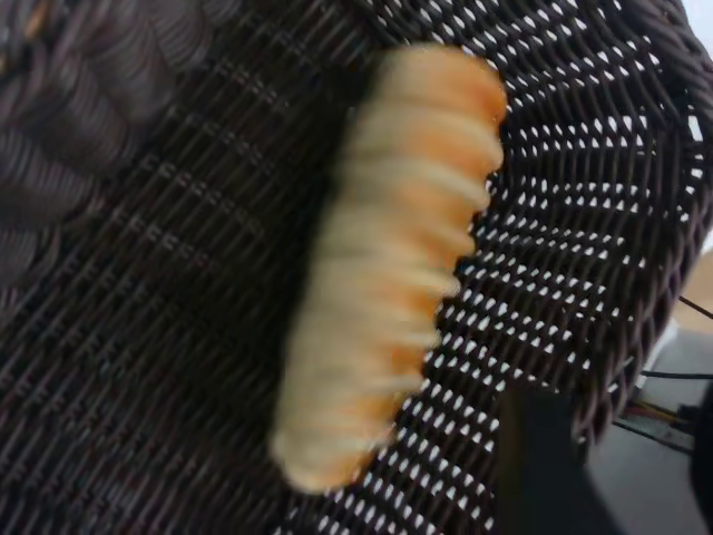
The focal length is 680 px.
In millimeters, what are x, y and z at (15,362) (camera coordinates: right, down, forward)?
(-116, 29, 229)

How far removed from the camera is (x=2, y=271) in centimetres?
22.3

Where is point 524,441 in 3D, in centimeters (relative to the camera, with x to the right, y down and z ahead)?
(2.4, 2.5, 10.3)

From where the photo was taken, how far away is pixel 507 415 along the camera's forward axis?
11.3 cm

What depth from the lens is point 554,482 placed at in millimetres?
92

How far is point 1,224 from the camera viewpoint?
21.5cm

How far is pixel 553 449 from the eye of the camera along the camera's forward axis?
100 mm

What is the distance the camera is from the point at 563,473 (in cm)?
9.4

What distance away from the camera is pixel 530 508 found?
86 mm

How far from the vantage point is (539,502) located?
0.288ft

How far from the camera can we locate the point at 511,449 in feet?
0.336
